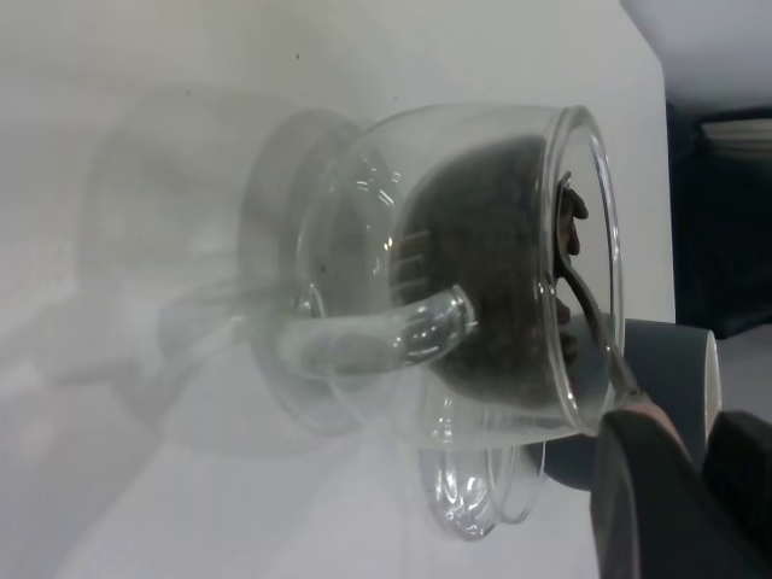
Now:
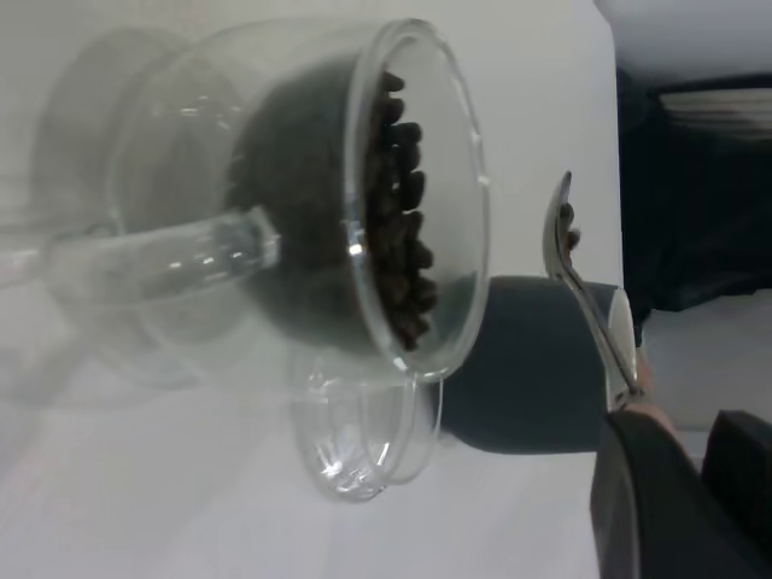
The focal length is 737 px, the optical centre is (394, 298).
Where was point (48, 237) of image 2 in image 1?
[250, 304]
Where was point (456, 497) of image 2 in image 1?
[549, 533]
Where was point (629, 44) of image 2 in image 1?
[675, 76]
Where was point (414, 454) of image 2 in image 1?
[515, 491]
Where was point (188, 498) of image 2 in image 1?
[348, 538]
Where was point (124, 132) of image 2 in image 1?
[300, 205]
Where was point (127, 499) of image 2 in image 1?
[305, 540]
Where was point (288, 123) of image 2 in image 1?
[473, 202]
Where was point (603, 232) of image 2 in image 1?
[659, 264]
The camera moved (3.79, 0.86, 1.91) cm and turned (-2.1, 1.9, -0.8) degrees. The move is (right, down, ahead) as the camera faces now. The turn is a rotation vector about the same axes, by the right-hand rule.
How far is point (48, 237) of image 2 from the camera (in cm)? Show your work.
In image 1: (250, 304)
Lens distortion: small
Corrected for the turn = (250, 304) rotated by (2.1, -1.9, 0.8) degrees = (225, 275)
Disparity in x = 225 − 48 = 177 px
Pixels from centre = 225 − 394 = -169 px
Depth = (focal length × move right − pixels from centre × move ahead) / disparity = (737 × 3.79 − (-169) × 1.91) / 177 = (2793.23 − (-322.79)) / 177 = 3116.02 / 177 = 17.6 cm
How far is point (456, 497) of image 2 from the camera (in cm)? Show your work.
In image 1: (549, 533)
Lens distortion: small
Corrected for the turn = (549, 533) rotated by (2.1, -1.9, 0.8) degrees = (519, 504)
Disparity in x = 519 − 456 = 63 px
Pixels from centre = 519 − 394 = 125 px
Depth = (focal length × move right − pixels from centre × move ahead) / disparity = (737 × 3.79 − 125 × 1.91) / 63 = (2793.23 − 238.75) / 63 = 2554.48 / 63 = 40.5 cm
